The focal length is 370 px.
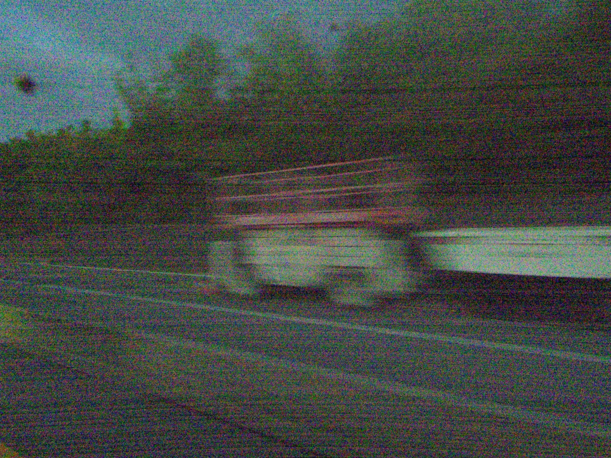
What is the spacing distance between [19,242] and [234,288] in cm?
2041

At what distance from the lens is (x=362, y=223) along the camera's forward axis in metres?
7.84

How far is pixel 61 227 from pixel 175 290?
55.3 ft

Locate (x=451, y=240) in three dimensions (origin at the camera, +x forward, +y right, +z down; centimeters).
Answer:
(700, 275, 21)

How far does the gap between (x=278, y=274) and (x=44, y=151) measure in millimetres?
41618

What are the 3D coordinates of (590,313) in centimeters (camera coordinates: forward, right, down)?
(580, 446, 128)

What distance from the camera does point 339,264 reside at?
27.6 ft

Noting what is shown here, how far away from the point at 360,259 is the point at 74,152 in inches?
1391

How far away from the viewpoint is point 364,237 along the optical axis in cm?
807

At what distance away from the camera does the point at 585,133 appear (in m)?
9.16

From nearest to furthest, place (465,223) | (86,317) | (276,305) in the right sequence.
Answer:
(86,317)
(276,305)
(465,223)

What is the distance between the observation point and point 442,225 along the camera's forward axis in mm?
9318

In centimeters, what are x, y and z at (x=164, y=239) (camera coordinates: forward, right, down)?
(1520, -571, 40)

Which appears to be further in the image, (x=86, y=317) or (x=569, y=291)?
(x=86, y=317)

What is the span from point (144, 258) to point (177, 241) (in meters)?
1.96

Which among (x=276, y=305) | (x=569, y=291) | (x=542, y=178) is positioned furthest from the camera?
(x=542, y=178)

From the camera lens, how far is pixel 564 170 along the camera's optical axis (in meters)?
10.7

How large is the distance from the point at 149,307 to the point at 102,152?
84.2ft

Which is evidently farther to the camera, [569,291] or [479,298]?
[479,298]

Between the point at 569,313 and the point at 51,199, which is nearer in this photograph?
the point at 569,313

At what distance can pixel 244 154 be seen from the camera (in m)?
16.9

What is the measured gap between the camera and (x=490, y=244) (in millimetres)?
6630

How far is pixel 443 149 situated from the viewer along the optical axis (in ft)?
37.1
